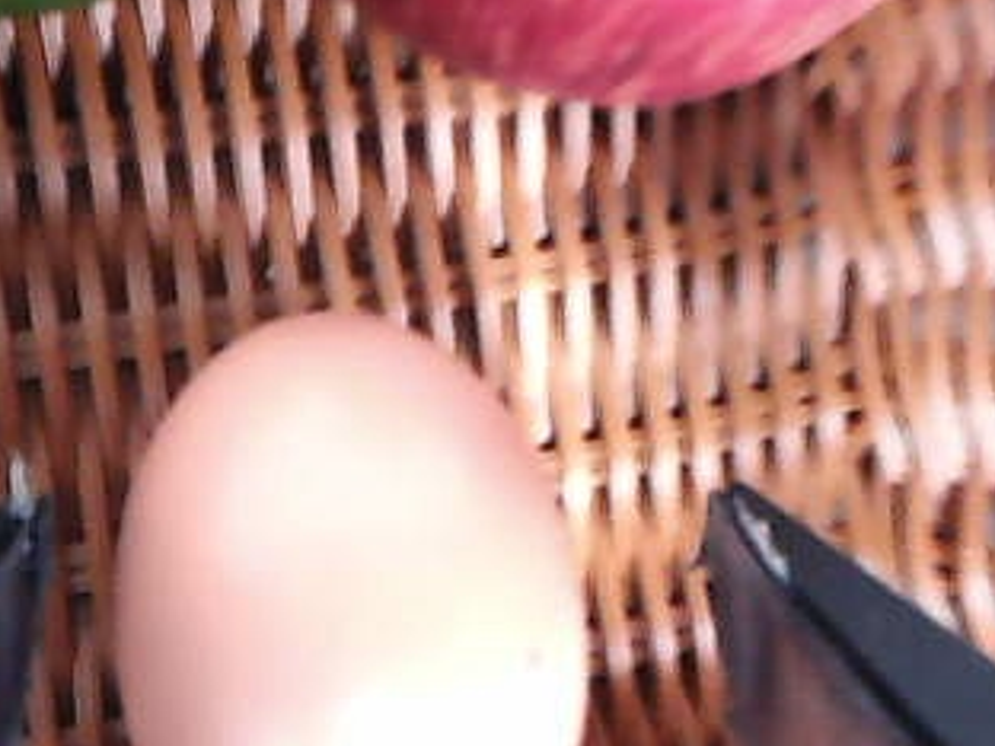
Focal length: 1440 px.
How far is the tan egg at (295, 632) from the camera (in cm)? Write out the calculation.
Physical span ≈ 4.2 cm
Endpoints: (116, 632), (585, 632)
Span in pixels = 585 - 116 = 469 px
Depth = focal length × physical span / span in pixels = 1440 × 4.2 / 469 = 12.9 cm
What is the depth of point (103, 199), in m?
0.16
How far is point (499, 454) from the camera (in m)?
0.13
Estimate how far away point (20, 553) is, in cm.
11.2
